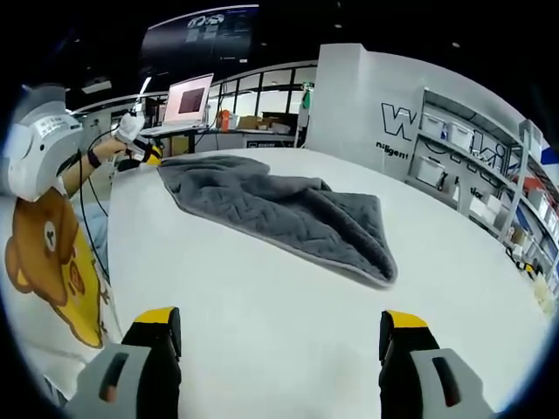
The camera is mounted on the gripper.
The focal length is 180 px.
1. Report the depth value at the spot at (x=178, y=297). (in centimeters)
14.8 cm
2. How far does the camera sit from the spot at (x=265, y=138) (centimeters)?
240.8 cm
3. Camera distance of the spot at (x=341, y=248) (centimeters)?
23.5 cm
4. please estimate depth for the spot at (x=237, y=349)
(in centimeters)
11.7 cm
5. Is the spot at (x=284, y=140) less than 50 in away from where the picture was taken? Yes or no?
no
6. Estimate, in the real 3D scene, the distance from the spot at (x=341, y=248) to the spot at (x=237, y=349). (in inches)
7.0 in
